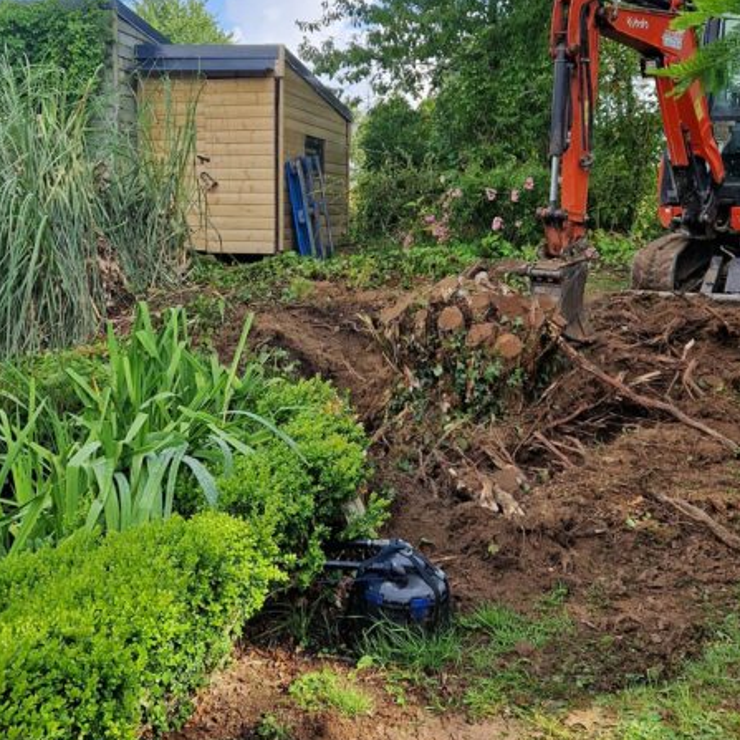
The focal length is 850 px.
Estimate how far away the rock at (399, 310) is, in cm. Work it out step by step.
Endpoints: (378, 321), (415, 296)
Actual size ≈ 28.1 cm
Size in pixels = √((415 − 378)² + (321 − 296)²) = 45 px
Distance from the camera = focal length × actual size / size in pixels = 850 × 28.1 / 45 = 530.8 cm
